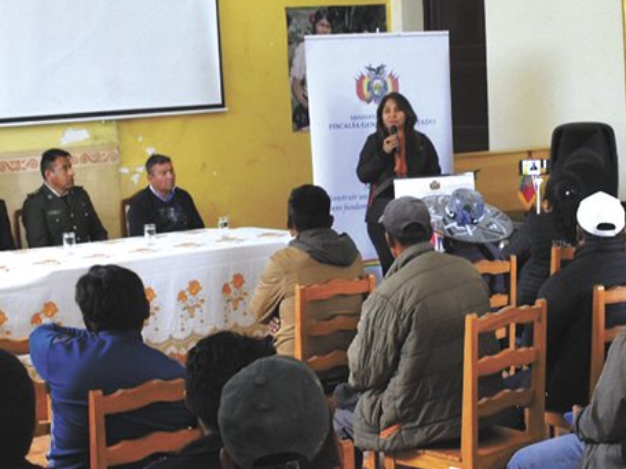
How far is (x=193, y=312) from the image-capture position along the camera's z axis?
643 cm

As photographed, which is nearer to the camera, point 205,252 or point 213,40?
point 205,252

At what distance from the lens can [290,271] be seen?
5.02 meters

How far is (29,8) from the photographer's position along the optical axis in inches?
320

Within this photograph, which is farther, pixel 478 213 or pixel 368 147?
pixel 368 147

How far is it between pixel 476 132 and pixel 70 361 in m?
6.55

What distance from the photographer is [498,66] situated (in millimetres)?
9338

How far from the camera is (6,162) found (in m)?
8.19

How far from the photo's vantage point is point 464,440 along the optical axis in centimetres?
384

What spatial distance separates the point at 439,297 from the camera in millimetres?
3974

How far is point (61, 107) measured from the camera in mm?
8321

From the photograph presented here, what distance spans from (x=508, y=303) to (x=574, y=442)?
1.15 m

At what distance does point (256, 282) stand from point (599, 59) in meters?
3.19

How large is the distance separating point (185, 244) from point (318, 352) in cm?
222

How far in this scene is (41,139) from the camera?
8333 millimetres

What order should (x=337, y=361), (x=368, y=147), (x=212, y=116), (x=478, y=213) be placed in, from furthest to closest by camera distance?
(x=212, y=116)
(x=368, y=147)
(x=478, y=213)
(x=337, y=361)

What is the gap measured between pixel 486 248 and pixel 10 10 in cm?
376

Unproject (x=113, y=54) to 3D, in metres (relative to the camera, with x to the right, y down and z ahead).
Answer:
(-1.28, -1.16, 8.51)

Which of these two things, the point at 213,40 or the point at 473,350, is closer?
the point at 473,350

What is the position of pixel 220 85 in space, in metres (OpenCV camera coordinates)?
(-0.63, -1.02, 9.05)

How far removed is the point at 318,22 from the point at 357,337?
5.81 m

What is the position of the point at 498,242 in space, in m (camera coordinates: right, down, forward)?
(0.81, 0.04, 5.70)

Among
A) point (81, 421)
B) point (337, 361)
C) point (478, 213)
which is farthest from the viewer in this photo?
point (478, 213)
